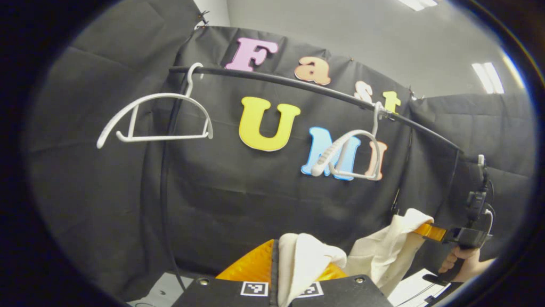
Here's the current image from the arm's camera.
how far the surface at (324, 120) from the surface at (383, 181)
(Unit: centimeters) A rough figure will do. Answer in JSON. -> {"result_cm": 68}
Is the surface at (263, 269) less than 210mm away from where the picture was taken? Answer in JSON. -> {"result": true}
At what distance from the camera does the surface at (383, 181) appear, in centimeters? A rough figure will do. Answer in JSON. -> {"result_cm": 104}
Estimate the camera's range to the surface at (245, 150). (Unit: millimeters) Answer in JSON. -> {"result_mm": 926}
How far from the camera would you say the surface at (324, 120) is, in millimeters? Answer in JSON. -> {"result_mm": 1015}
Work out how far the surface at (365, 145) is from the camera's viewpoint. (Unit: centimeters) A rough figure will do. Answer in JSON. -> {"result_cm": 102}
